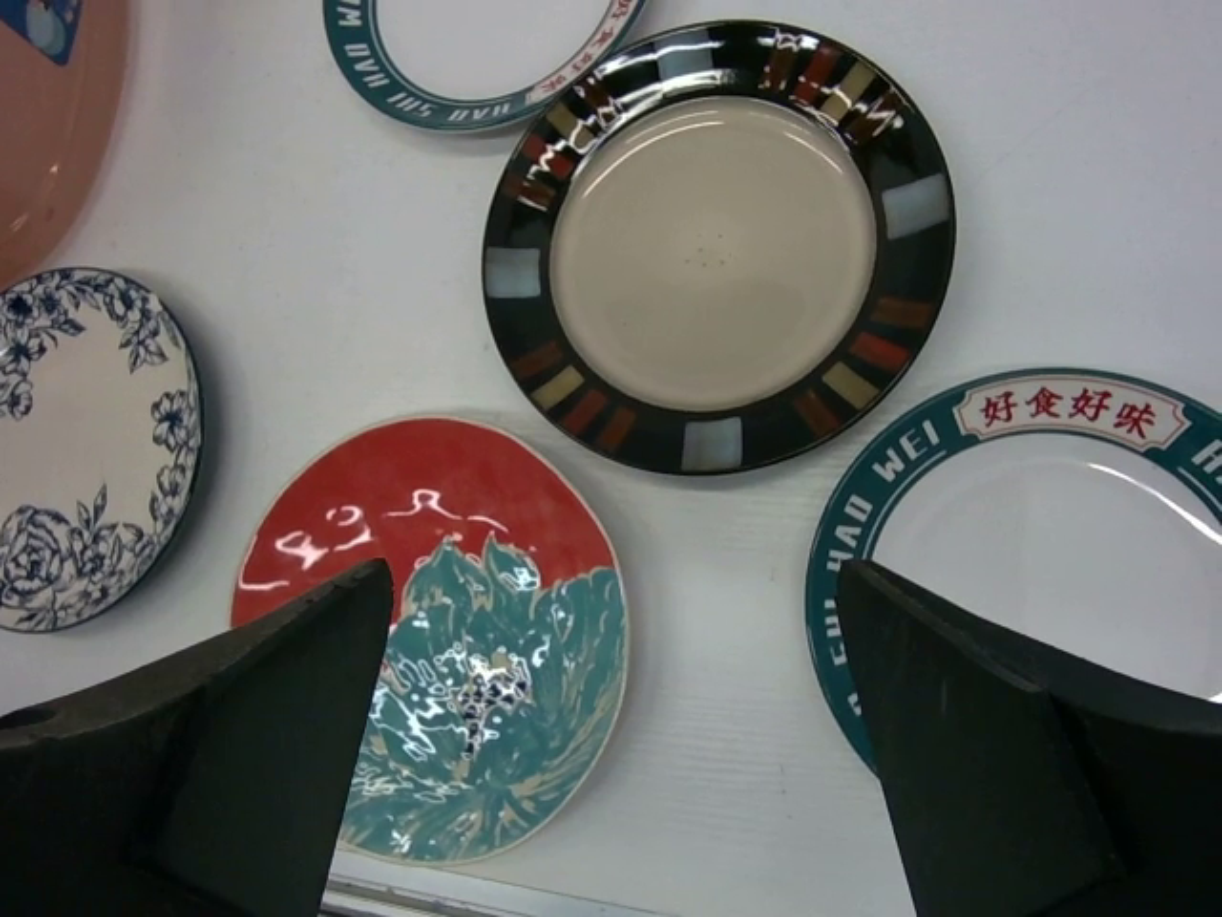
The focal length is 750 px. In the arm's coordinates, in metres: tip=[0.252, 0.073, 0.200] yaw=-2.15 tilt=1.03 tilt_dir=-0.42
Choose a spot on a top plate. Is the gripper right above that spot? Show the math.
Top plate: at (447, 65)
Where the gripper would land: (732, 585)
Error right in the image ~ -0.150 m
Error up in the image ~ 0.296 m
Image right, in the arm's axes = (cos(yaw), sin(yaw)) = (cos(-2.15), sin(-2.15)) = (-0.547, -0.837)
Image up, in the arm's axes = (-sin(yaw), cos(yaw)) = (0.837, -0.547)
Move = error right * image right + error up * image up = -0.150 * (-0.547, -0.837) + 0.296 * (0.837, -0.547) = (0.330, -0.036) m
Target = tip + move = (0.252, 0.073) + (0.330, -0.036) = (0.582, 0.037) m
Length of the move = sqrt(0.330**2 + (-0.036)**2) = 0.332 m
Lined up (within 0.02 m)? 0.332 >= 0.02, so no
